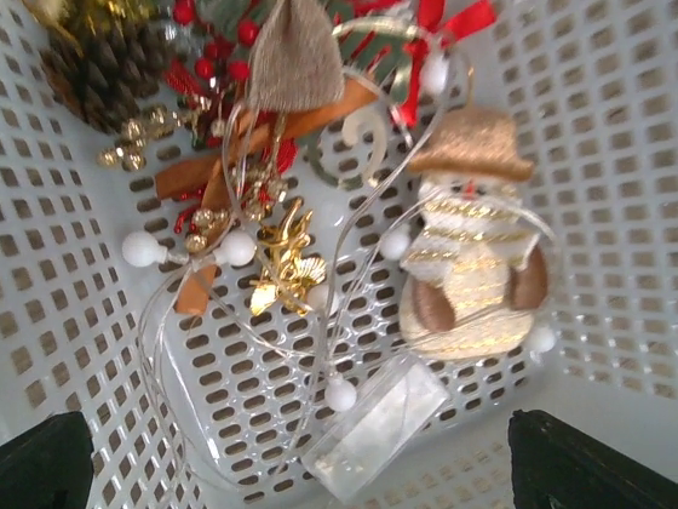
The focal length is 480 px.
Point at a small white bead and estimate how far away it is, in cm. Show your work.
Location: (141, 251)
Endpoints: (122, 249), (167, 249)
Size in pixels = 167 − 122 = 45 px
Physical size ≈ 1.9 cm
Distance from the camera = focal length × physical size / size in pixels = 480 × 1.9 / 45 = 20.3 cm
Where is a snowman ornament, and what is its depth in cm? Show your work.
Location: (477, 282)
Endpoints: (444, 119), (477, 356)
Size in pixels = √((477 − 444)² + (356 − 119)²) = 239 px
Physical size ≈ 12.1 cm
Distance from the camera = focal length × physical size / size in pixels = 480 × 12.1 / 239 = 24.3 cm
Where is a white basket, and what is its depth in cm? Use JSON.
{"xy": [1, 210], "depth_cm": 14.0}
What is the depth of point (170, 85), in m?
0.201
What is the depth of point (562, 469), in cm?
7.5
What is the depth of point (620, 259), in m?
0.207
